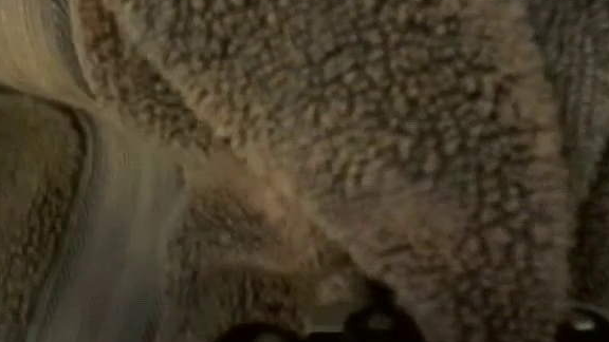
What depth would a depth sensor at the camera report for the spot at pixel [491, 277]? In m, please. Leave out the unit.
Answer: 0.121
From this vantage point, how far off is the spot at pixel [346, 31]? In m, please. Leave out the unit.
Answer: 0.118
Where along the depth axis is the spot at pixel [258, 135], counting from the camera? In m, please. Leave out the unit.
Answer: 0.126
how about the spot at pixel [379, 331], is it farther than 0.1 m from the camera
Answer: yes
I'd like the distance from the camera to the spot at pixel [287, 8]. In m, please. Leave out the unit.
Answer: 0.121
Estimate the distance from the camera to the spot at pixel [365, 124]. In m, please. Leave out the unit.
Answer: 0.120
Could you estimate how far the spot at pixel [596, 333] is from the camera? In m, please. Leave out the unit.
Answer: 0.123
